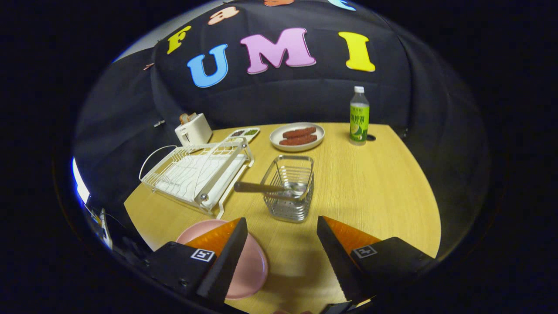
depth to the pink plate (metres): 0.177
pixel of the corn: Not visible
